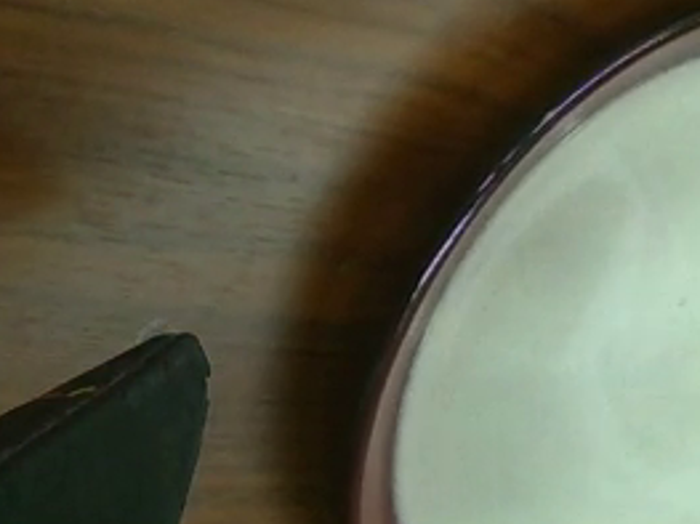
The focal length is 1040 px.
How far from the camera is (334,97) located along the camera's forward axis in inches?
7.65

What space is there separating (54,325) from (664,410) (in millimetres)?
142

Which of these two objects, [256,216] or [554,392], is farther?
[554,392]

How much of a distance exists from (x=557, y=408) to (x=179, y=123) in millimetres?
107

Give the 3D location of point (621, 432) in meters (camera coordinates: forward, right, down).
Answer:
(0.248, 0.066, 0.042)

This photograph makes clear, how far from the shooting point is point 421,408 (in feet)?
0.719

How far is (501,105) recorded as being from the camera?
0.684 ft

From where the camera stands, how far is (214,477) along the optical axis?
0.727ft

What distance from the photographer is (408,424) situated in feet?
0.720

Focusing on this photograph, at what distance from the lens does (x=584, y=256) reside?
219 millimetres

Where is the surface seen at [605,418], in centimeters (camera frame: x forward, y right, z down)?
(24.4, 6.1, 3.8)

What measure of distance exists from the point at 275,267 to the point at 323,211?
0.014 meters

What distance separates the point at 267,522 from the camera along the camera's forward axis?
0.232 metres

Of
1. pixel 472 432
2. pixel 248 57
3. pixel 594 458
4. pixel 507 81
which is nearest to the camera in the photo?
pixel 248 57

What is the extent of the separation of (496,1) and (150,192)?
7.3 centimetres

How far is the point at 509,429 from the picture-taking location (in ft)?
0.762

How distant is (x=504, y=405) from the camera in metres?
0.229

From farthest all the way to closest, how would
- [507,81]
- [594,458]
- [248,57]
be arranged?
[594,458]
[507,81]
[248,57]

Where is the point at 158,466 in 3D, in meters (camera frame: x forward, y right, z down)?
(0.139, -0.023, 0.025)

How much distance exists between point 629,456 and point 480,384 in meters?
0.055

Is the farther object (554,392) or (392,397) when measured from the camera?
(554,392)

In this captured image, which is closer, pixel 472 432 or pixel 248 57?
pixel 248 57

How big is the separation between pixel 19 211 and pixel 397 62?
70 millimetres
